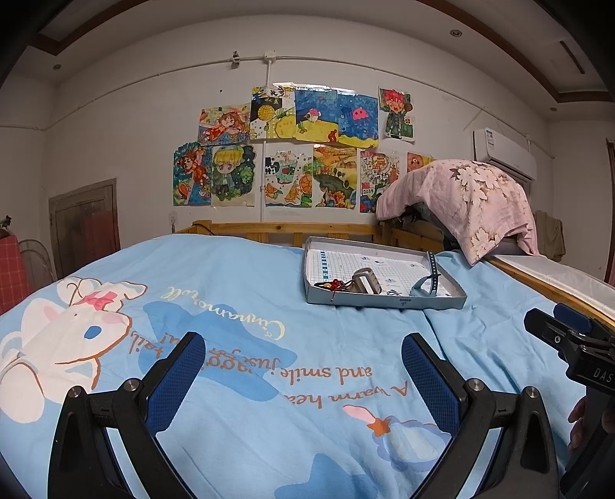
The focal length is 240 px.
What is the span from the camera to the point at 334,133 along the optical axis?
1193mm

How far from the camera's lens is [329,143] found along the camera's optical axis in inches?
47.57

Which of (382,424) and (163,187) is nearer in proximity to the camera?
(382,424)

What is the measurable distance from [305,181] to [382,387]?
1.201m

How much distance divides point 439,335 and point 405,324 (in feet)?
0.208

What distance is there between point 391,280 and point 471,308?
200mm

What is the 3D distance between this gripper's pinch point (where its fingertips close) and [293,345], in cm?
20.0

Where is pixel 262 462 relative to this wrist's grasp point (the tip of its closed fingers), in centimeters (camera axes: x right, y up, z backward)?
(-3.3, -12.4, -1.1)

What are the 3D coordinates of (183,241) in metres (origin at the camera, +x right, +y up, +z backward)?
(-0.277, 0.060, -0.495)

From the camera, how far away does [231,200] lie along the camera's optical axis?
125.4 cm

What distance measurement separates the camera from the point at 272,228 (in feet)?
4.180

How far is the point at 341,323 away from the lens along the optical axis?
1.242 feet

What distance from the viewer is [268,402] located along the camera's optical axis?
0.658 ft

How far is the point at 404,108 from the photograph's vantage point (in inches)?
45.78

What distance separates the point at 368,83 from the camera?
1102 millimetres

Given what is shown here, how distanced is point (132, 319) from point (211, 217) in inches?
45.06

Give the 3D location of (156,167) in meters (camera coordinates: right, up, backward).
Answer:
(-0.891, 0.604, -1.140)

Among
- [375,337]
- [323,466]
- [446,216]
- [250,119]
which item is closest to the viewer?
[323,466]

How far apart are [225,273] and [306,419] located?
0.299 meters

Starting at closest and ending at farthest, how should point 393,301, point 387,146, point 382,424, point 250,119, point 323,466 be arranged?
point 323,466
point 382,424
point 393,301
point 250,119
point 387,146

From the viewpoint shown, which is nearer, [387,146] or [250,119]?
[250,119]

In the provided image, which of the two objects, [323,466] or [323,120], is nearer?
[323,466]

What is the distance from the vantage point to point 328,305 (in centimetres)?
42.1

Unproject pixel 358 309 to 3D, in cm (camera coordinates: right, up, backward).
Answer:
(9.8, -7.7, -41.8)

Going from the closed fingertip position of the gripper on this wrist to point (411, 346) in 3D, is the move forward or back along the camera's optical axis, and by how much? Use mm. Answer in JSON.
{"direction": "back", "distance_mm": 32}

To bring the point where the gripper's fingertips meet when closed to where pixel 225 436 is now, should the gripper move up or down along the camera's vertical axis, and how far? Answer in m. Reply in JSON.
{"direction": "down", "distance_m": 0.107}

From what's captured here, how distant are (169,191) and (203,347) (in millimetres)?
1410
